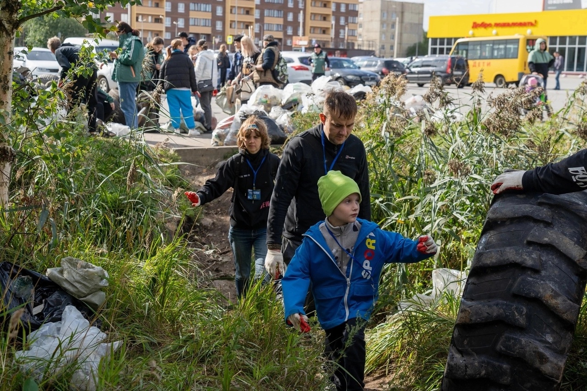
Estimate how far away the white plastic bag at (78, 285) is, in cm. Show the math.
Edges: (47, 268), (102, 304)
Actual size: about 35.4 cm
Apparent size = sqrt((102 - 47)^2 + (304 - 268)^2) = 66 px
Focal length: about 650 px
Distance = focal length * actual size / apparent size = 650 * 35.4 / 66 = 348.6 cm
